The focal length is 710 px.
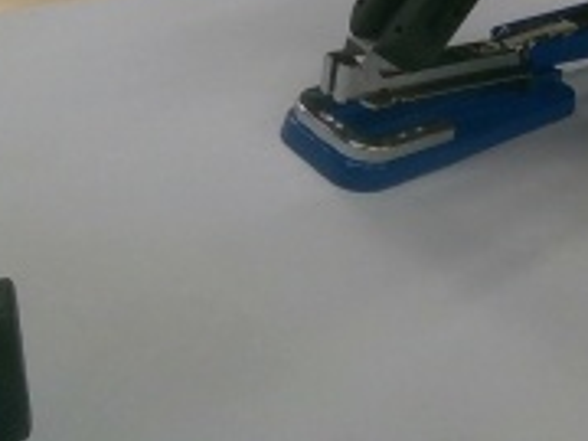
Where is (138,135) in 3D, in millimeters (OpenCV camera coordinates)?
(-63, -34, 289)

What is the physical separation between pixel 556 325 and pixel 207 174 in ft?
0.443

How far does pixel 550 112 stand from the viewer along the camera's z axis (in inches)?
12.48

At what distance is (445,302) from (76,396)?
115 millimetres

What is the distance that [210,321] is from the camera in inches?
8.29

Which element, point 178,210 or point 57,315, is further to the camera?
point 178,210

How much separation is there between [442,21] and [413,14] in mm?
11

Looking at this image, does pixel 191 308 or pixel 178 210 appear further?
pixel 178 210

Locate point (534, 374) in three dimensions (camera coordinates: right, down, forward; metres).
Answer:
(0.069, 0.044, 0.204)

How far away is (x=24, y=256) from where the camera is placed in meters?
0.227

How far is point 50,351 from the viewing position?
0.645 ft

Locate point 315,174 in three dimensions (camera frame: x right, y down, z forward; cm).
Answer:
(0.8, -1.7, 27.6)

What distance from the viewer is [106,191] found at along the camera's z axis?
258 millimetres

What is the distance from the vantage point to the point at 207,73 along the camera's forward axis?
0.336 metres

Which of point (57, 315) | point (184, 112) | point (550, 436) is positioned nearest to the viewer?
point (550, 436)

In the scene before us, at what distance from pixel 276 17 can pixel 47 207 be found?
0.198m

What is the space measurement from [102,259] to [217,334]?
1.95 inches

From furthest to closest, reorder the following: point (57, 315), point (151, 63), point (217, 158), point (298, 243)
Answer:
point (151, 63), point (217, 158), point (298, 243), point (57, 315)

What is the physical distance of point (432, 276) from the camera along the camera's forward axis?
0.234 meters

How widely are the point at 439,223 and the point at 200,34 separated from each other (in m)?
0.180

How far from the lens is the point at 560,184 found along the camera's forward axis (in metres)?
0.284

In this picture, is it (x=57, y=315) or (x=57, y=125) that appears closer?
(x=57, y=315)

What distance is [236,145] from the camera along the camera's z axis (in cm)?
28.8
